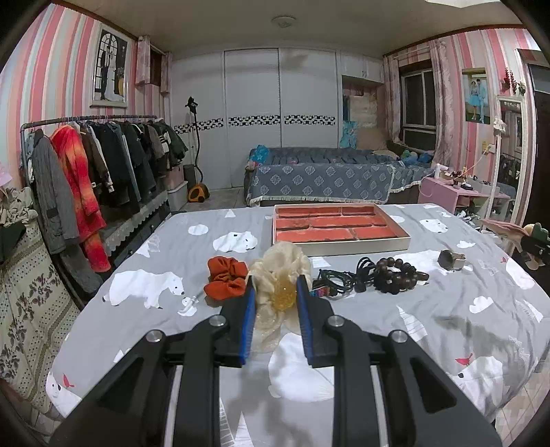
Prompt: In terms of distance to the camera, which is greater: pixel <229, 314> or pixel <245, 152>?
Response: pixel <245, 152>

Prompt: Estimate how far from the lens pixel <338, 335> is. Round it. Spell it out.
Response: seven centimetres

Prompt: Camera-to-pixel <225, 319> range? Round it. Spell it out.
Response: seven centimetres

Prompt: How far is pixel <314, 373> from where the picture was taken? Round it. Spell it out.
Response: twenty-one centimetres

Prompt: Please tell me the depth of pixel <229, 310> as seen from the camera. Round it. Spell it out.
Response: eight centimetres

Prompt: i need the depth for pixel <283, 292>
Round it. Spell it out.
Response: twelve centimetres

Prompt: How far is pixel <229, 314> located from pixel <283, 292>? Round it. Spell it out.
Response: five centimetres

